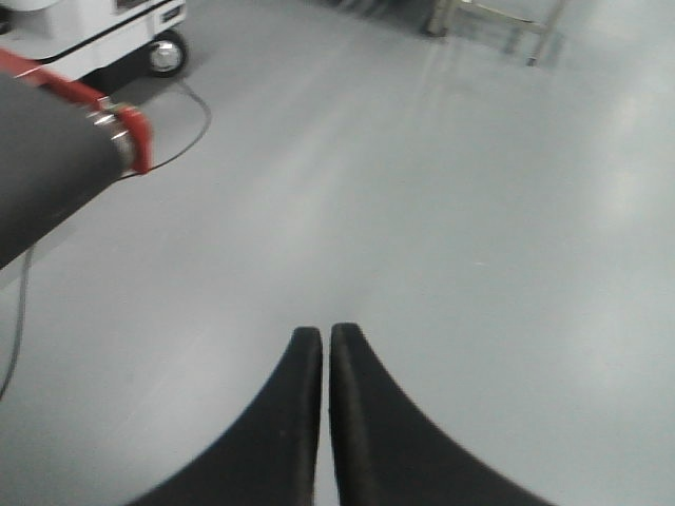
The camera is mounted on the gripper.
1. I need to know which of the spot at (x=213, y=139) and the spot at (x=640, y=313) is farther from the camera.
The spot at (x=213, y=139)
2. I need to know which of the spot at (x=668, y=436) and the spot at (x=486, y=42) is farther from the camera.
The spot at (x=486, y=42)
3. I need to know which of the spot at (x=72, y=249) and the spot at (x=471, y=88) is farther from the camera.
The spot at (x=471, y=88)
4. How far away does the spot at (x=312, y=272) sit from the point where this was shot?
Approx. 1.50 m
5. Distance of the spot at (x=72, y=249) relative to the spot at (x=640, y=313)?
Approx. 1.67 m
